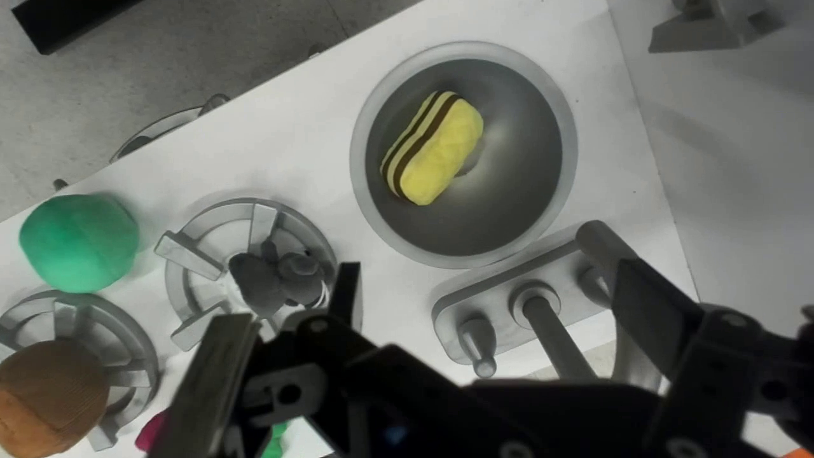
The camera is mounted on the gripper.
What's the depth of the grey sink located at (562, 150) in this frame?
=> 35.1 cm
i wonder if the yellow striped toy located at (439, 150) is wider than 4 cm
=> yes
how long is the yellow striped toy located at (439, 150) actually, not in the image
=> 8.7 cm
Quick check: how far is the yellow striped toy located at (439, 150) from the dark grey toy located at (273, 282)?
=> 15.3 cm
